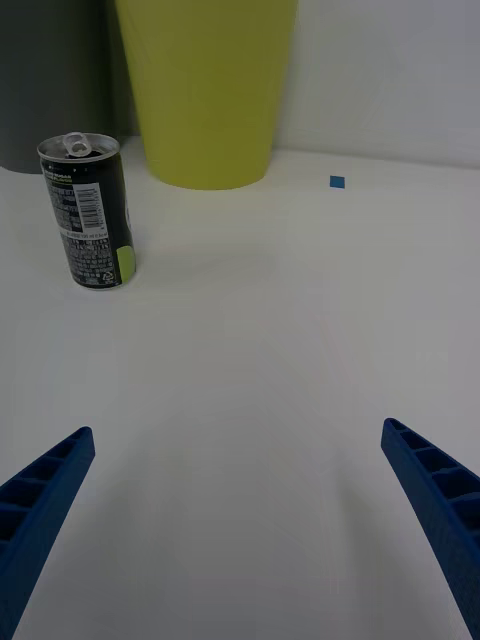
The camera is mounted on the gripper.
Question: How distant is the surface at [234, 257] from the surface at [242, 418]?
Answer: About 6.8 in apart.

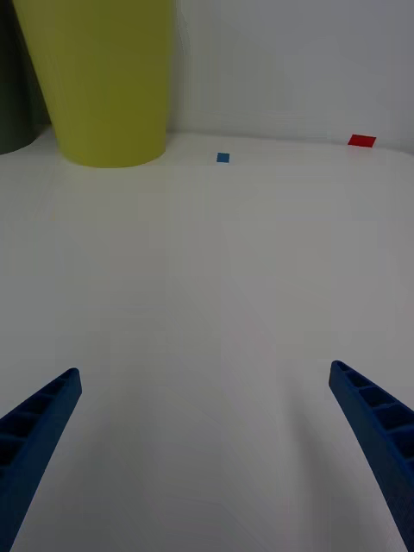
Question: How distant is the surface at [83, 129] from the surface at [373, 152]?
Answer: About 18.9 in apart.

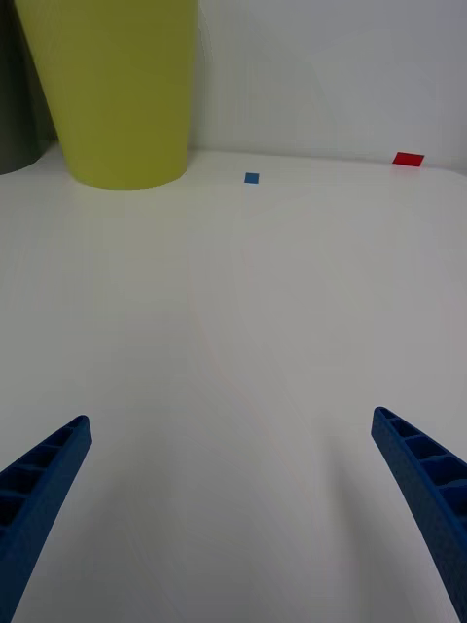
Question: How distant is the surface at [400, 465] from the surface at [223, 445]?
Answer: About 4.4 in apart.

